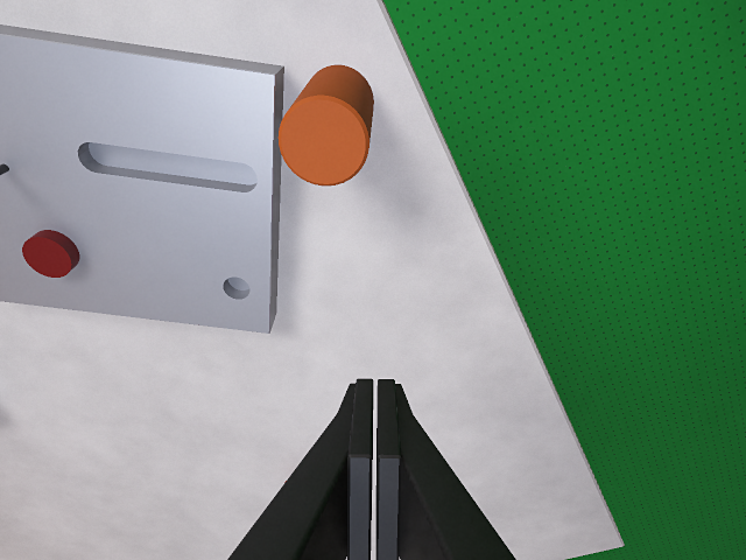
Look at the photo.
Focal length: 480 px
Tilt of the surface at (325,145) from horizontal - 0 deg
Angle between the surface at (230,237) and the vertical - 90 deg
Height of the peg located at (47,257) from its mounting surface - 0.9 centimeters
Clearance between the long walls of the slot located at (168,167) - 1.6 centimeters
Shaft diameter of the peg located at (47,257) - 2.6 centimeters
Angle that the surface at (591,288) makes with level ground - 0 deg
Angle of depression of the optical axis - 57 deg
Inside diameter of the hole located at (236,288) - 1.6 centimeters
